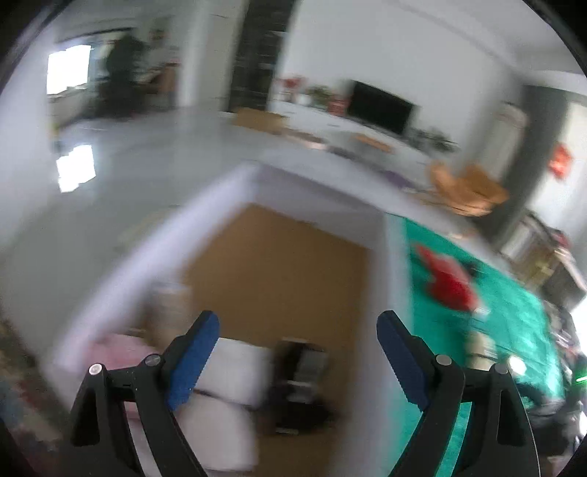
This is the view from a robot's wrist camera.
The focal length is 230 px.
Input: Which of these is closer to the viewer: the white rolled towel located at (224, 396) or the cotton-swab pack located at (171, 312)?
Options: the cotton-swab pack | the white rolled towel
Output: the white rolled towel
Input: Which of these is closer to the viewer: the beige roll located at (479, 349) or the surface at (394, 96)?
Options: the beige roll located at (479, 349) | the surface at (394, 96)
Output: the beige roll located at (479, 349)
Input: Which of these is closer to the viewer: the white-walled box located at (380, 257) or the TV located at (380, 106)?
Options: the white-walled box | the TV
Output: the white-walled box
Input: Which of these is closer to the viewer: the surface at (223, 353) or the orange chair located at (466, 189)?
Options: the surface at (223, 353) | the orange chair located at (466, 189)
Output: the surface at (223, 353)
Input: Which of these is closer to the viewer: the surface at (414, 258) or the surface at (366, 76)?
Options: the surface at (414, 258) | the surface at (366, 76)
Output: the surface at (414, 258)
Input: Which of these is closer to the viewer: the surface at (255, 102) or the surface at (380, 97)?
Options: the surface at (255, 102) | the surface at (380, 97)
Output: the surface at (380, 97)
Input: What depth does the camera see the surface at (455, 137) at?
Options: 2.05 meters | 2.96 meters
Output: 2.05 meters
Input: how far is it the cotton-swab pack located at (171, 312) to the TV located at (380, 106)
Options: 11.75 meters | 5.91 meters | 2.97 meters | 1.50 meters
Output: 2.97 meters
